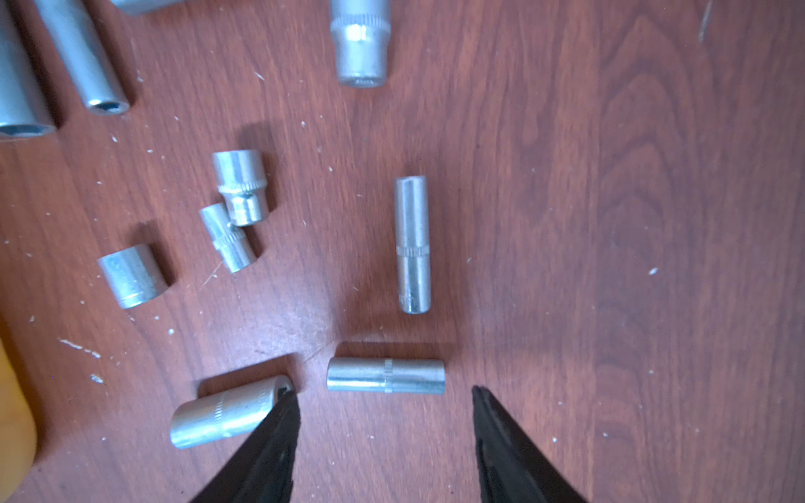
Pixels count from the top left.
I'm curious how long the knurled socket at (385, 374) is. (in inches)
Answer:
1.8 inches
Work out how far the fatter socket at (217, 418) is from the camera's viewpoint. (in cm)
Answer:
11.1 centimeters
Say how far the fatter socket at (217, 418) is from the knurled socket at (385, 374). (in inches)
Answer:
2.7 inches
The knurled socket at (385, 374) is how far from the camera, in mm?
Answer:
108 millimeters
